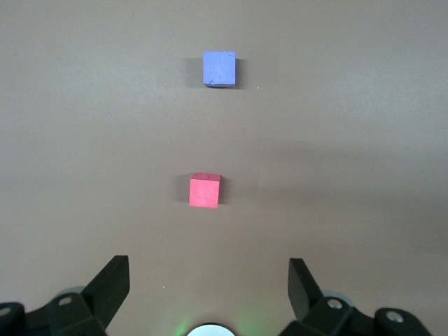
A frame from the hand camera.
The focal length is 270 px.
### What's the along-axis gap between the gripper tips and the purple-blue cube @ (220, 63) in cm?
Around 36.8 cm to go.

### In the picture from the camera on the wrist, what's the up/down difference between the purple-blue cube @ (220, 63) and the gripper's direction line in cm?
Estimate: 23.4 cm up.

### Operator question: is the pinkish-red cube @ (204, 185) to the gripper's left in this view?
Yes

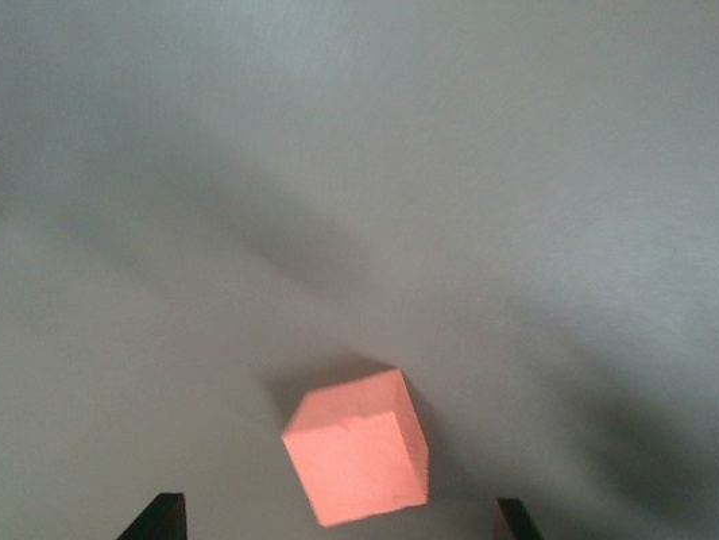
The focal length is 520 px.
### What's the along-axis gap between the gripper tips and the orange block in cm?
Around 10.1 cm to go.

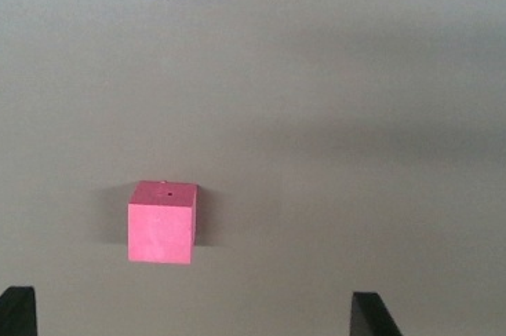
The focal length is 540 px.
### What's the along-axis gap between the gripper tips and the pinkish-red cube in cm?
Around 33.2 cm to go.

